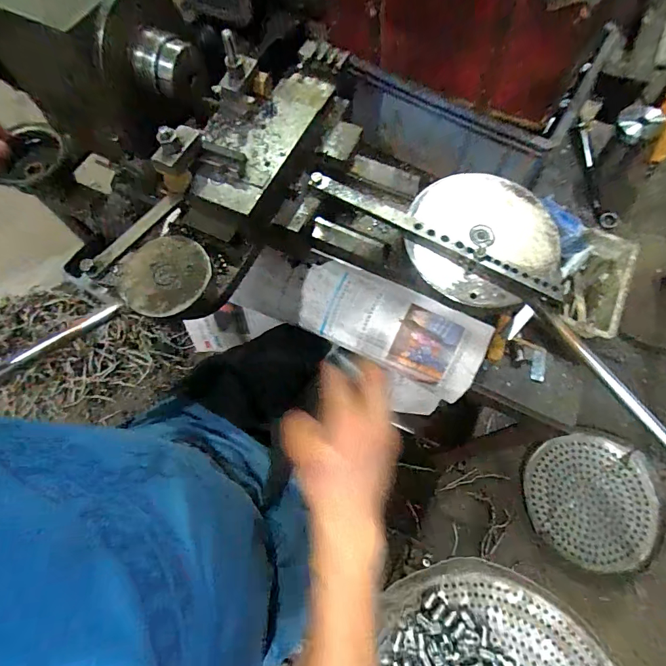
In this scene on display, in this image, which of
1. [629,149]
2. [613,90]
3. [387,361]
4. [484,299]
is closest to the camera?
[484,299]

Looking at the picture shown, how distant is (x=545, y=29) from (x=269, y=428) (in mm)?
604

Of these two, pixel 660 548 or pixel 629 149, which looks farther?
pixel 660 548

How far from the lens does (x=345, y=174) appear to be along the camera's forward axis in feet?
1.82

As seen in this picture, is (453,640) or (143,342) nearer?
(453,640)

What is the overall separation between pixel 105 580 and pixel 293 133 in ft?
1.52

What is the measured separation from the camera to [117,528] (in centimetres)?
23.2

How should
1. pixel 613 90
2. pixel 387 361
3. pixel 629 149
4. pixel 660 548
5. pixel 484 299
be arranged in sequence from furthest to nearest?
pixel 660 548 → pixel 613 90 → pixel 629 149 → pixel 387 361 → pixel 484 299

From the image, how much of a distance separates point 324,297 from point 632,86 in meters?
0.81

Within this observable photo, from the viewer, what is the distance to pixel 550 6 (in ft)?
1.48

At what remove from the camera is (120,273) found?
44.7 cm

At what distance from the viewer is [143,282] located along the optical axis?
445mm

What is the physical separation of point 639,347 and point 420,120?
117.7 centimetres

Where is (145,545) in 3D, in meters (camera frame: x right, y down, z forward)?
(-0.112, 0.127, 0.236)

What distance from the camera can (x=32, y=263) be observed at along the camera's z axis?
65.21 inches

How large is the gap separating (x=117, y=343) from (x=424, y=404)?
3.366 feet

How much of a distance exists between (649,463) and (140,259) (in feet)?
4.64

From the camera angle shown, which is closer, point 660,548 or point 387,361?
point 387,361

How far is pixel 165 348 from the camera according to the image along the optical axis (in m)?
1.32

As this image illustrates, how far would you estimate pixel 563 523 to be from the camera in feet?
3.75

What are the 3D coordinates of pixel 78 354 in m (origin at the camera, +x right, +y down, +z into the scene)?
(-0.812, 0.068, 1.270)

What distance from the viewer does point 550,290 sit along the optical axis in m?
0.46

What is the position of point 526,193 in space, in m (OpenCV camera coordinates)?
(0.252, -0.181, 0.515)
